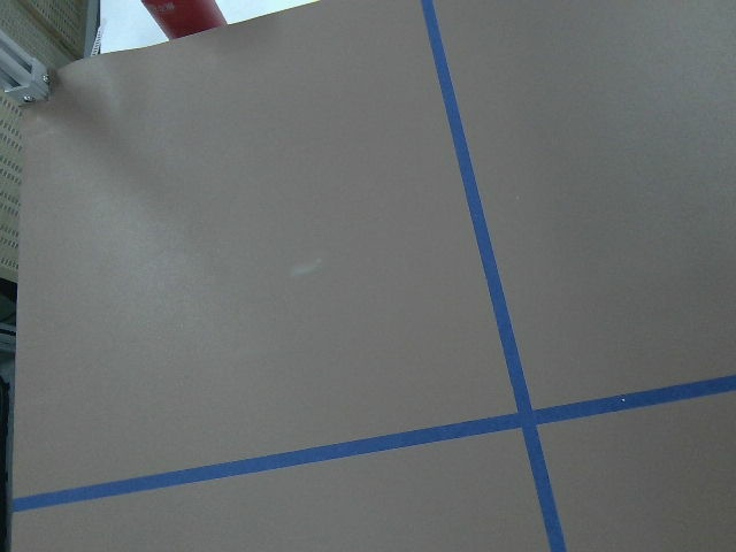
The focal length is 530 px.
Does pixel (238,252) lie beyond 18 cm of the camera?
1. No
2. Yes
2
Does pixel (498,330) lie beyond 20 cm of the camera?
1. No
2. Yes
2
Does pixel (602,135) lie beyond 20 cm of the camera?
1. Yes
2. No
1
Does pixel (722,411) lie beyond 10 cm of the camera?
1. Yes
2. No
1
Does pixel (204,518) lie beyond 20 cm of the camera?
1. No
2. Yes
2
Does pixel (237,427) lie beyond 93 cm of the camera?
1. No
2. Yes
1
